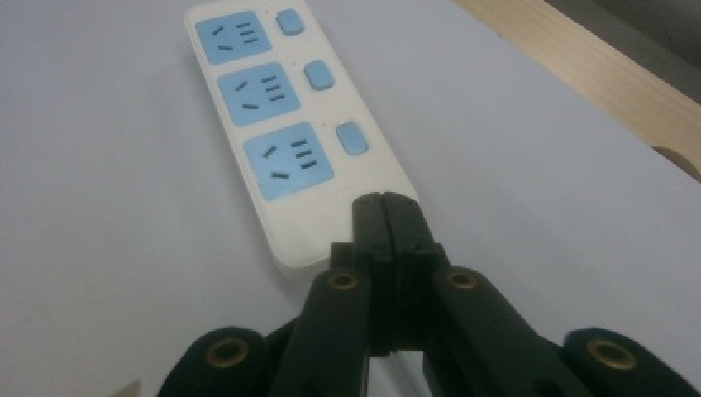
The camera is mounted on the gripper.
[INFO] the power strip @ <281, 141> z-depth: 17.3cm
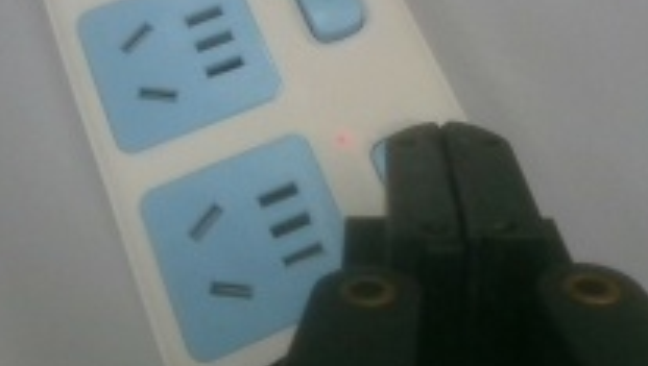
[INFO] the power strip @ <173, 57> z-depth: 14.1cm
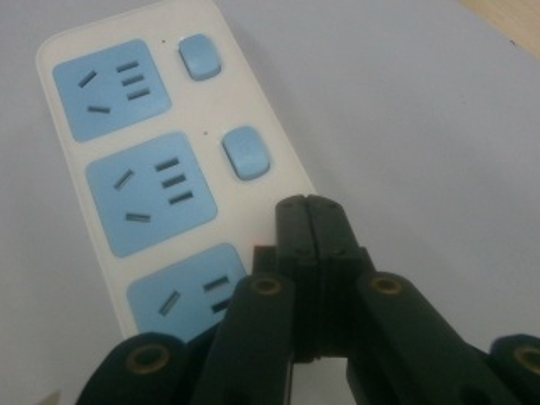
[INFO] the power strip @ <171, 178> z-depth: 11.9cm
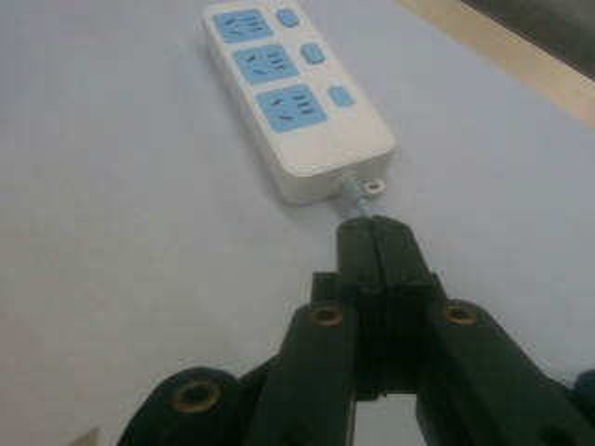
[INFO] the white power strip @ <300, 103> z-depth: 24.3cm
